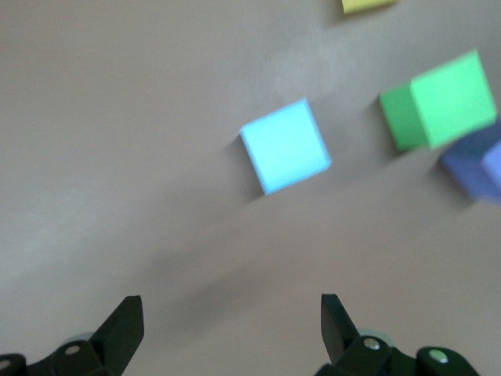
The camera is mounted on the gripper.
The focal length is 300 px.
If the arm carries something sideways from the block at (284,144) to the blue foam cube at (472,160), which direction does it move across the picture, right or left?
[1] left [2] right
2
If the block at (284,144) stays put and the blue foam cube at (472,160) is nudged so they separate, which way is the blue foam cube at (472,160) nudged, right or left, as the camera sees it?
[1] left [2] right
2
